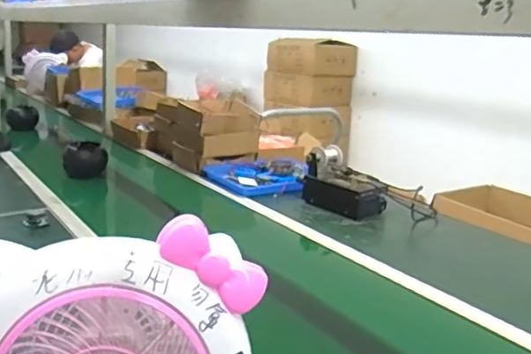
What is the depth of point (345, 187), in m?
1.333
